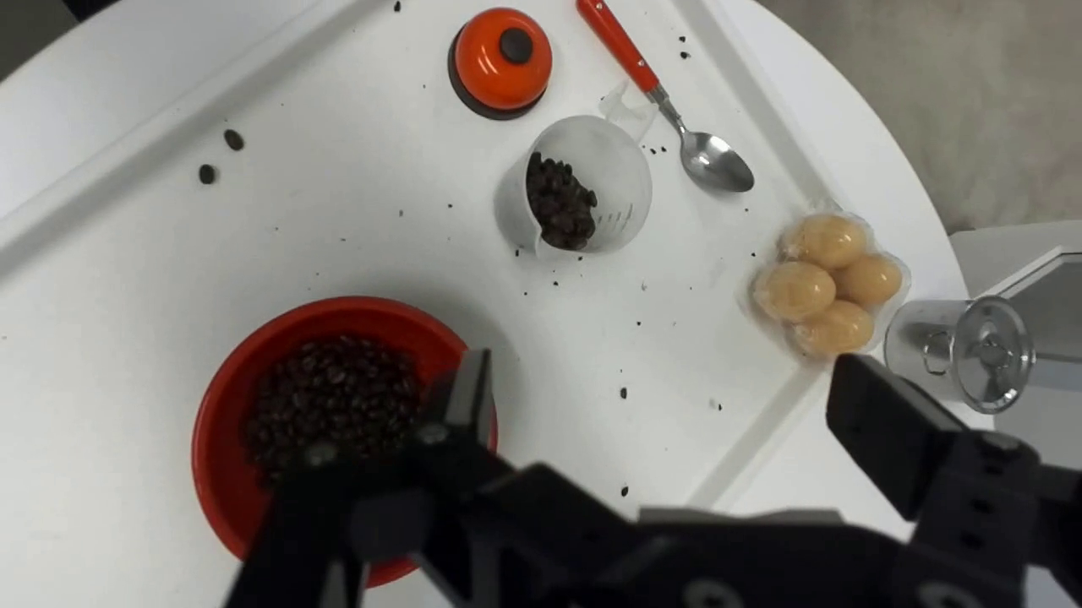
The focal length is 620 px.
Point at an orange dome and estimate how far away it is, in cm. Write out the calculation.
Pixel: (494, 78)
Opposite edges: (455, 59), (552, 59)
Span in pixels = 552 - 455 = 97 px
Actual span ≈ 6.3 cm
Depth = focal length × actual span / span in pixels = 620 × 6.3 / 97 = 40.3 cm
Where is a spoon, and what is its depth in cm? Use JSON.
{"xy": [642, 73], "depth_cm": 46.2}
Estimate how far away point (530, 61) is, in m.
0.394
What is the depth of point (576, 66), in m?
0.449
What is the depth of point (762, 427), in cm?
49.2
